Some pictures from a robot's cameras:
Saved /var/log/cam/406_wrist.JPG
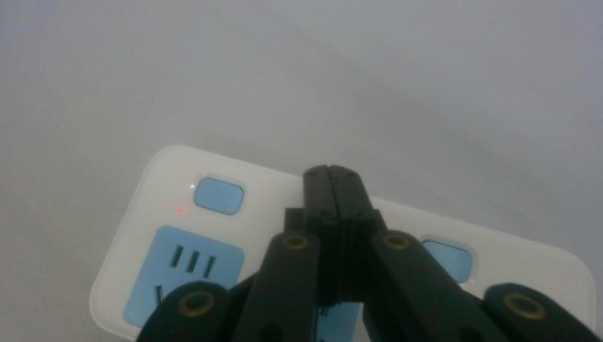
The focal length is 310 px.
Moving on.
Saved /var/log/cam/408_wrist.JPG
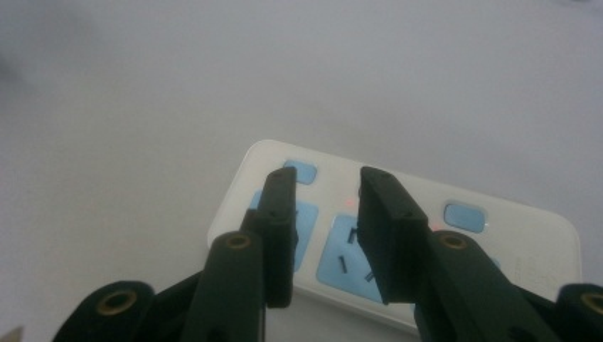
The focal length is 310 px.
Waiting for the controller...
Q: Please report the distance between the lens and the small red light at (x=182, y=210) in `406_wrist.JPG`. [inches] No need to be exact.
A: 5 inches.
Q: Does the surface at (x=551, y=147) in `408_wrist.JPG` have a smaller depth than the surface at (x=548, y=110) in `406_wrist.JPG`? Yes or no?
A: No.
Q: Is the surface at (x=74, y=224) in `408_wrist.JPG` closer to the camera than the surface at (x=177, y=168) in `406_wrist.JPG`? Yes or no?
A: No.
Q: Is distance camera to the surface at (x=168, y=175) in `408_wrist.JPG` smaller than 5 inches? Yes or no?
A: No.
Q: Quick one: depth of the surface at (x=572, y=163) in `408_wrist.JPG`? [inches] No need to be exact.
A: 8 inches.
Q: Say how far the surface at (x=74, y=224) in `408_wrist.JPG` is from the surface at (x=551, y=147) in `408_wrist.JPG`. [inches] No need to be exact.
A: 12 inches.
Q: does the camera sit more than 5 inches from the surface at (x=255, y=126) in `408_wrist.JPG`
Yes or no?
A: Yes.
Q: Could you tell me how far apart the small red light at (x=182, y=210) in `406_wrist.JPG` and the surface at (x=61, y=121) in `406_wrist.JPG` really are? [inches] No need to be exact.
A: 4 inches.
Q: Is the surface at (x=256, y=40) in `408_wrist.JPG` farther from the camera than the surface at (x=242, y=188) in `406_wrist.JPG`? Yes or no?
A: Yes.
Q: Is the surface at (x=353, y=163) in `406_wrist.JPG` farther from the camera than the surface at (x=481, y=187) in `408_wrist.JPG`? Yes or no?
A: No.
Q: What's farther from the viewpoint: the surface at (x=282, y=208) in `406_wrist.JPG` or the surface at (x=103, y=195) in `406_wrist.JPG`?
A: The surface at (x=103, y=195) in `406_wrist.JPG`.
